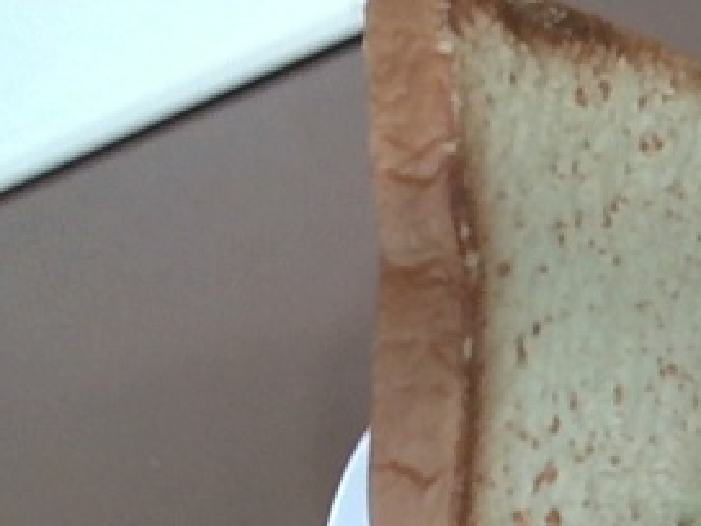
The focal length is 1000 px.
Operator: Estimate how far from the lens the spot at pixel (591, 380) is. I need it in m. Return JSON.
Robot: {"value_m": 0.154}
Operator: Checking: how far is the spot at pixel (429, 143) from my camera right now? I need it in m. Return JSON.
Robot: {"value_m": 0.136}
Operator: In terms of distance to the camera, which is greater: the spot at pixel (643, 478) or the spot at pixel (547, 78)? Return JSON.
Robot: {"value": "spot at pixel (643, 478)"}
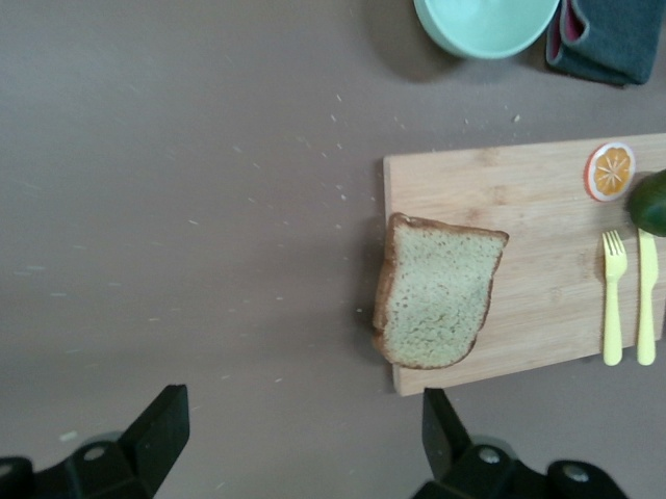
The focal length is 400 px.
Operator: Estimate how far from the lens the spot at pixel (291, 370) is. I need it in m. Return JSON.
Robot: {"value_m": 0.392}
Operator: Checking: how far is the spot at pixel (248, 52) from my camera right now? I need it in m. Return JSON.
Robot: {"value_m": 0.323}
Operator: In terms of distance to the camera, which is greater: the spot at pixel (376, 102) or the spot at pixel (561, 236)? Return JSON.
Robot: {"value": "spot at pixel (561, 236)"}
